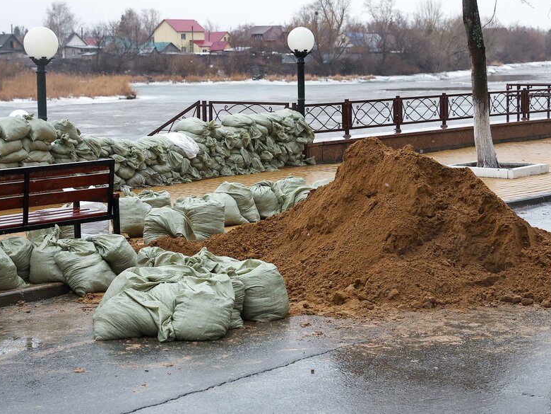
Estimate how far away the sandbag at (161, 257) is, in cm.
685.9
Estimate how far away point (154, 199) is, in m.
9.965
